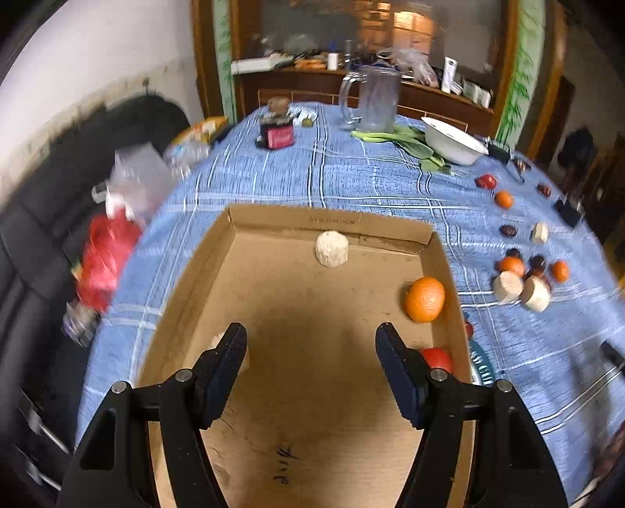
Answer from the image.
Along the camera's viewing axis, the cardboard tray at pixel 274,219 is two hundred twenty-three millimetres out.
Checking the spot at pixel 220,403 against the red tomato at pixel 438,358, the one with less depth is the spot at pixel 220,403.
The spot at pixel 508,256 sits two hundred eight millimetres from the camera.
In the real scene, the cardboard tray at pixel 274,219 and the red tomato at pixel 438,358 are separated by one hundred eighty-two millimetres, point to point.
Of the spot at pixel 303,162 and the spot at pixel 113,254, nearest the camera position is the spot at pixel 303,162.
